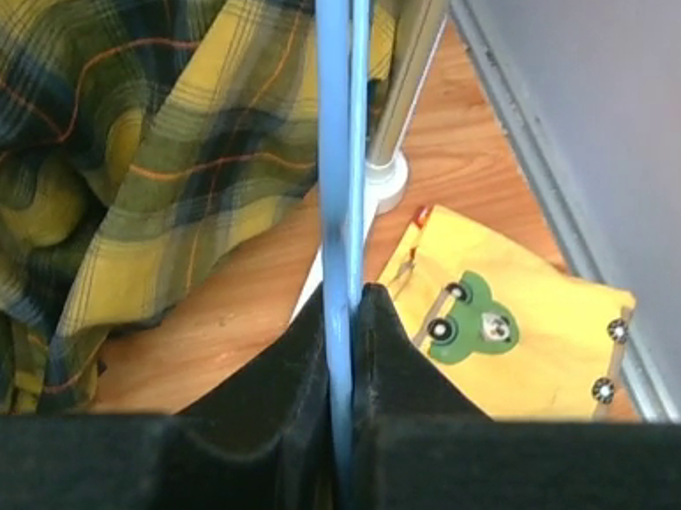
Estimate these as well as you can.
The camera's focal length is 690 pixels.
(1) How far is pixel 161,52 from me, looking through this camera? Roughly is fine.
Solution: Estimated at 14 inches.
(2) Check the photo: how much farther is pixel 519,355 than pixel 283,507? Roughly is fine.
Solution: Depth difference is 17 inches.
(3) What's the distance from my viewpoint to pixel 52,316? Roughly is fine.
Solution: It's 15 inches away.
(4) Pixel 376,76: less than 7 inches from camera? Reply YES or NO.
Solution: NO
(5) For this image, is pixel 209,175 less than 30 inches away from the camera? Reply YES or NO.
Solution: YES
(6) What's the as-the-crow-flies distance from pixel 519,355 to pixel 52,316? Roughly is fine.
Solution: Best guess: 12 inches.
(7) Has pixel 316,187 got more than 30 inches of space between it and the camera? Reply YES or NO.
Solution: NO
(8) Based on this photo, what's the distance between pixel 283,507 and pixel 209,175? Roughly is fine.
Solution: Around 13 inches, point to point.
